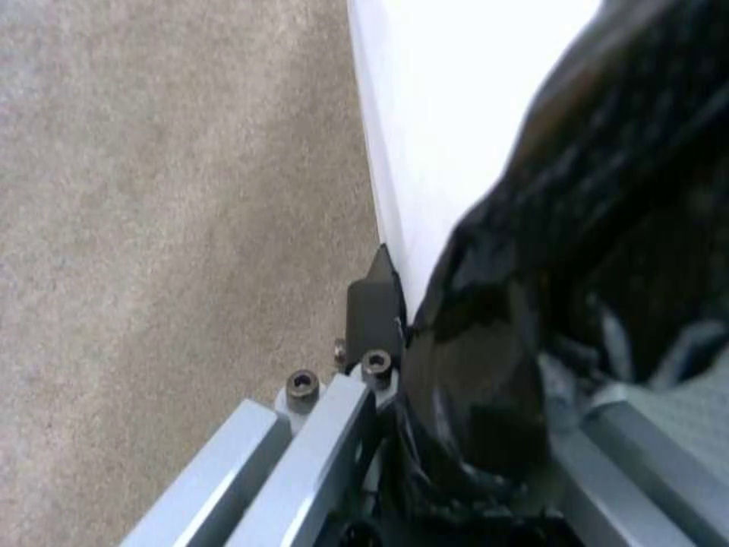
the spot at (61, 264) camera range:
28.7 cm
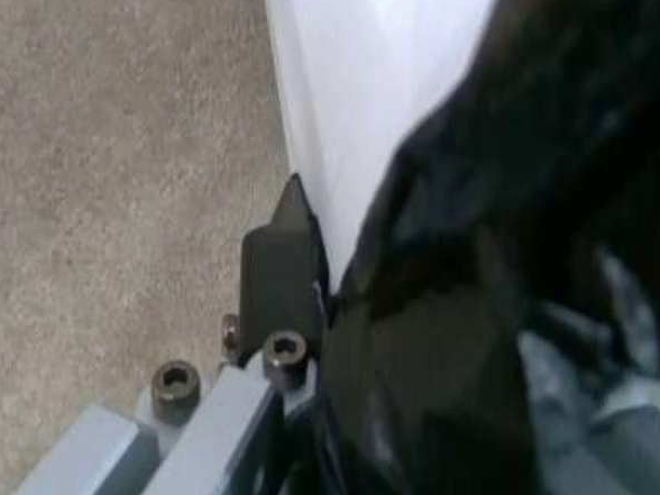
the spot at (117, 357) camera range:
29.2 cm
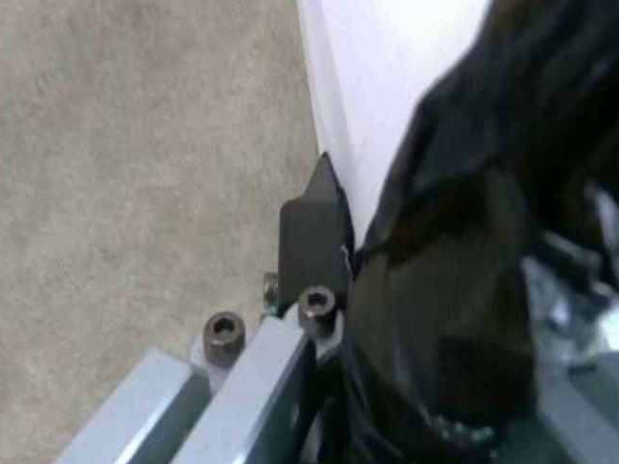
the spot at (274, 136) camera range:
41.2 cm
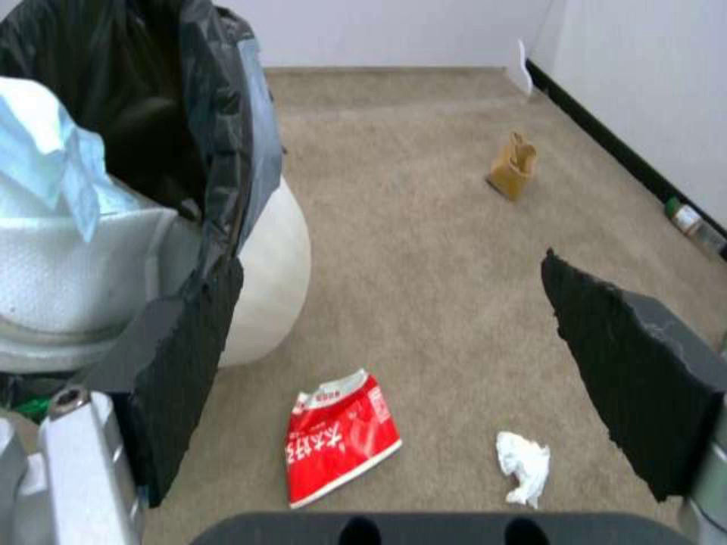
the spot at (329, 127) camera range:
94.7 cm
